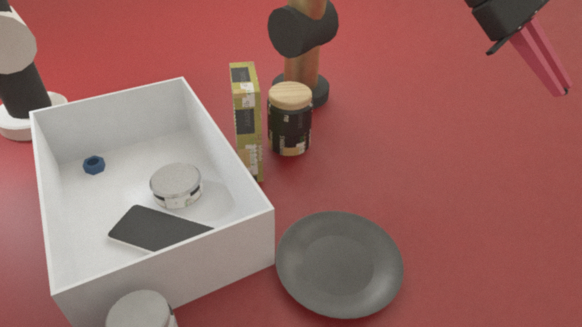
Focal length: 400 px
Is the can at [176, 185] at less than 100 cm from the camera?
Yes.

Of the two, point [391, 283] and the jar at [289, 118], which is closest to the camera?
Point [391, 283].

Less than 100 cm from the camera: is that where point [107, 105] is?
Yes.

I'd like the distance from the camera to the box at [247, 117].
62.5 cm.

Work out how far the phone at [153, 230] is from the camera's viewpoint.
62.0 cm.

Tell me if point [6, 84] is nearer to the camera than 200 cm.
Yes.

